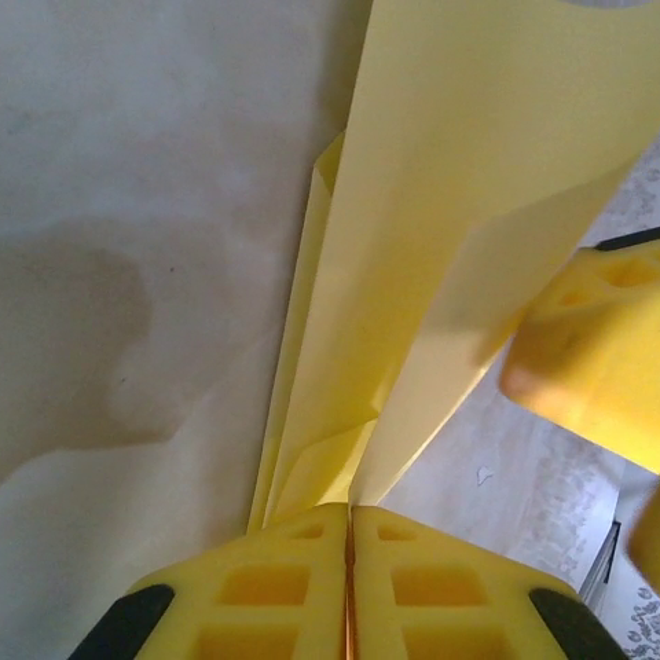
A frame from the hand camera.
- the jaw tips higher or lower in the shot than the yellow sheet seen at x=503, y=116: Lower.
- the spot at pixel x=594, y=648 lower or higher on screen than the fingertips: Lower.
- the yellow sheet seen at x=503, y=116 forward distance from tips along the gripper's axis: 4.7 cm.
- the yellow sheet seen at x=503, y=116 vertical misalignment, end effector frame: 6.4 cm up.
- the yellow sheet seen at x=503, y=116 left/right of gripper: Right.
